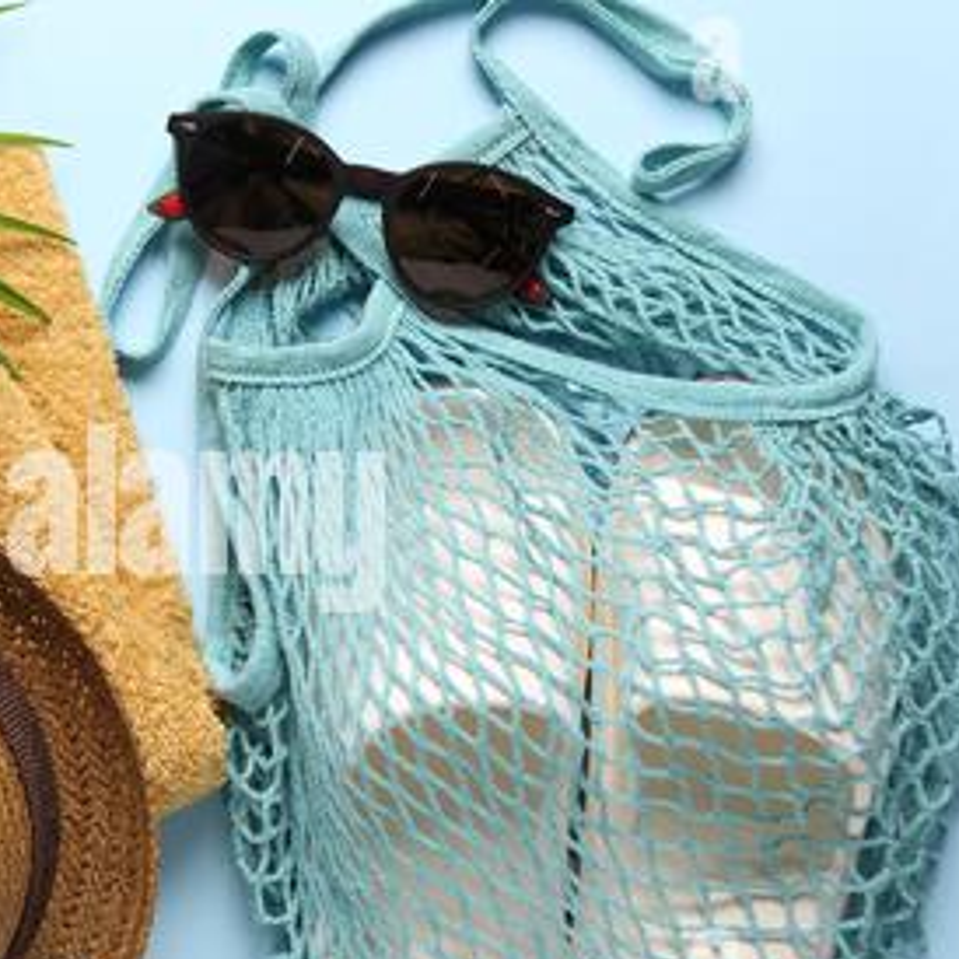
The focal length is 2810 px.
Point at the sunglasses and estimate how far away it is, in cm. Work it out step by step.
Position in the image: (313, 183)
Edge pixels: (180, 166), (544, 253)
Span in the image = sqrt((544 - 180)^2 + (253 - 166)^2) = 374 px
Real span ≈ 13.6 cm
Depth = focal length * real span / span in the image = 2810 * 13.6 / 374 = 102.2 cm
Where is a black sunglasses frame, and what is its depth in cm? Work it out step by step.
Position in the image: (376, 194)
Edge pixels: (176, 152), (551, 243)
Span in the image = sqrt((551 - 176)^2 + (243 - 152)^2) = 386 px
Real span ≈ 14.1 cm
Depth = focal length * real span / span in the image = 2810 * 14.1 / 386 = 102.6 cm
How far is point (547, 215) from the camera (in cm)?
101.1
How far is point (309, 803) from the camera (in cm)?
101.5
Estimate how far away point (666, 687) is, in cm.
97.8
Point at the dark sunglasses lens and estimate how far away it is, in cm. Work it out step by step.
Position in the image: (467, 236)
Edge pixels: (390, 243), (554, 229)
Span in the image = sqrt((554 - 390)^2 + (243 - 229)^2) = 165 px
Real span ≈ 5.9 cm
Depth = focal length * real span / span in the image = 2810 * 5.9 / 165 = 100.5 cm
